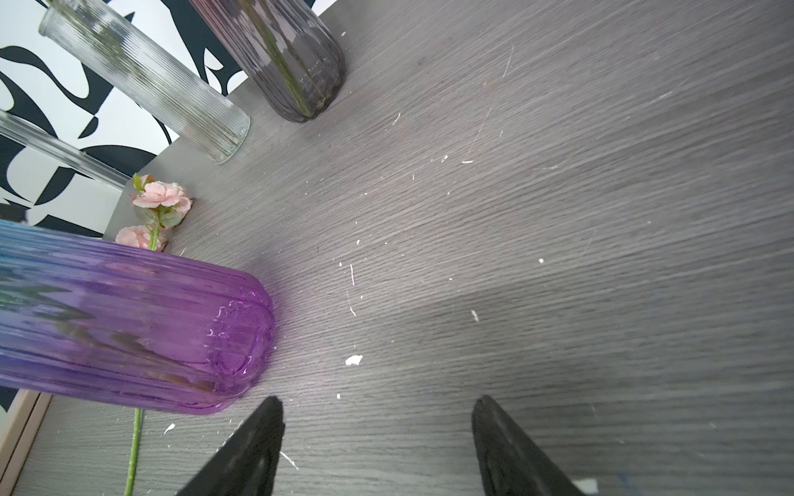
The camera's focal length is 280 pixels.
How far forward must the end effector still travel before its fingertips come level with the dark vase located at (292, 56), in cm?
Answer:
24.8
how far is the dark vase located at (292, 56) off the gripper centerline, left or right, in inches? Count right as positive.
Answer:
-3.3
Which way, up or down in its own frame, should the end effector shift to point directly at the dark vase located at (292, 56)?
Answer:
up
